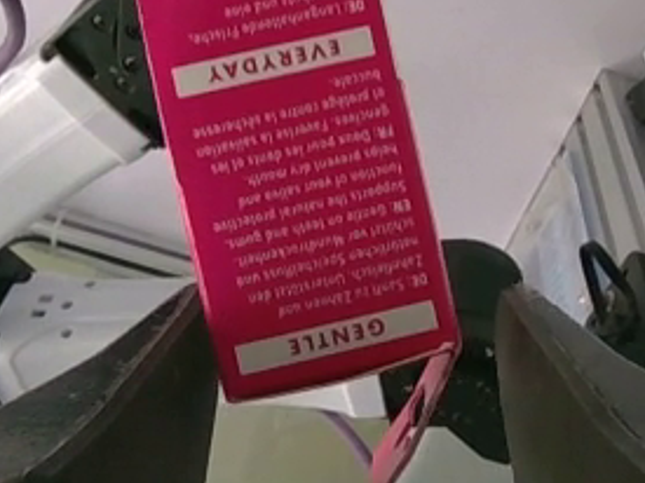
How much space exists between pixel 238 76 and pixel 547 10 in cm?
59.0

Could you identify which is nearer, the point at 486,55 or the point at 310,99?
the point at 310,99

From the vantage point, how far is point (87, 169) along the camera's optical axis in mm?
367

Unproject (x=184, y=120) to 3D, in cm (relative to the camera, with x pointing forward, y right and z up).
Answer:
(12.4, -1.8, 1.6)

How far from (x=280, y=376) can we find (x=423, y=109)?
62.1cm

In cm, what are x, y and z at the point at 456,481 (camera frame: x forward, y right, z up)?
(75.2, 11.0, -19.5)

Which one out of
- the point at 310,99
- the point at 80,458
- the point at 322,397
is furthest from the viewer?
the point at 322,397

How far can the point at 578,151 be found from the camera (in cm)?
69.7

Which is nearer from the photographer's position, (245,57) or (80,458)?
(80,458)

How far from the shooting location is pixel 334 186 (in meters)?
0.12

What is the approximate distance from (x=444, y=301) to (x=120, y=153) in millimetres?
253

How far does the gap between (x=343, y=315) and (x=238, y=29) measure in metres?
0.04

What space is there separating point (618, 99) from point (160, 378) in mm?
602

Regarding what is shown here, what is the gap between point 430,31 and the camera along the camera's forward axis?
686 millimetres

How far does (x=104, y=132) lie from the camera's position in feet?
1.16

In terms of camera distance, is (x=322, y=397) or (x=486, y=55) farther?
(x=486, y=55)

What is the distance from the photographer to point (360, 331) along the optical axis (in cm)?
12.4

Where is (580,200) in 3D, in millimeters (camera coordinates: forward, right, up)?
(658, 188, 30)

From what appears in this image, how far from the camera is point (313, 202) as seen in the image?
0.12 m

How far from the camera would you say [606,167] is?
63.0 cm

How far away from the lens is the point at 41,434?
8.8cm

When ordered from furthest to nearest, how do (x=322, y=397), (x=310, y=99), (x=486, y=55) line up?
(x=486, y=55), (x=322, y=397), (x=310, y=99)

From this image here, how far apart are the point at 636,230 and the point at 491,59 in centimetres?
21.0
